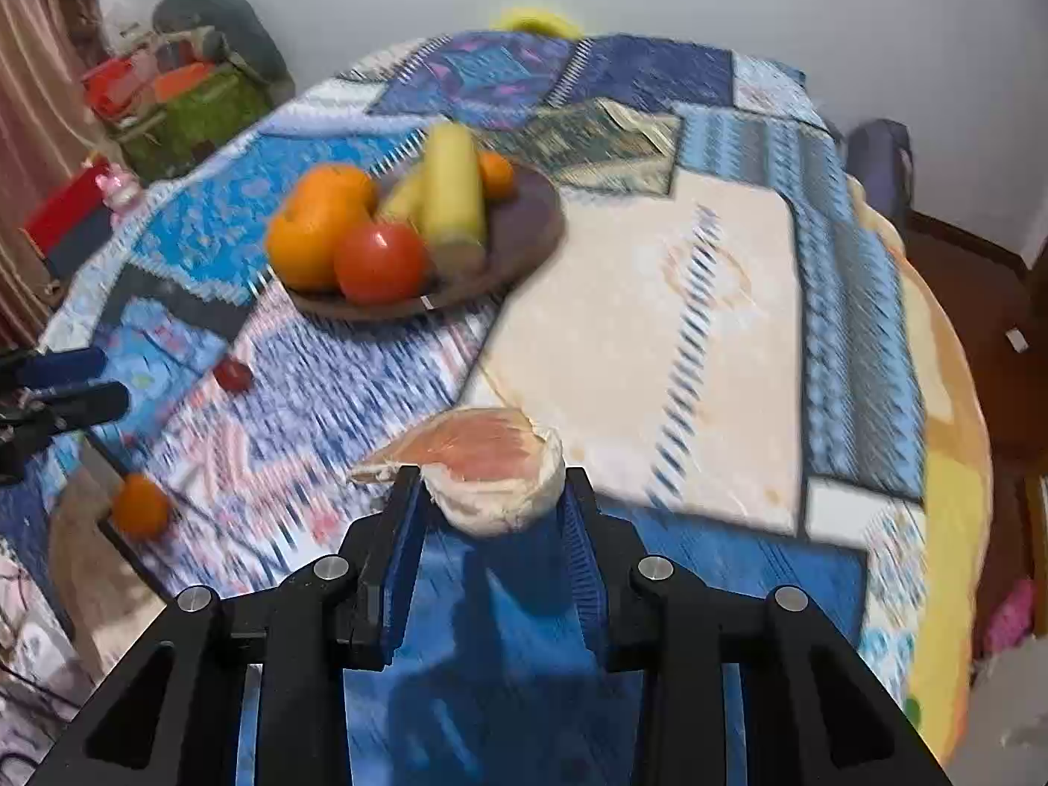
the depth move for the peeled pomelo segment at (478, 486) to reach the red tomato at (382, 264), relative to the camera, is farther
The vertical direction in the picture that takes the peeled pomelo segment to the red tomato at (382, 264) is up.
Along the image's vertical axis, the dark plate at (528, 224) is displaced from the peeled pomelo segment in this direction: up.
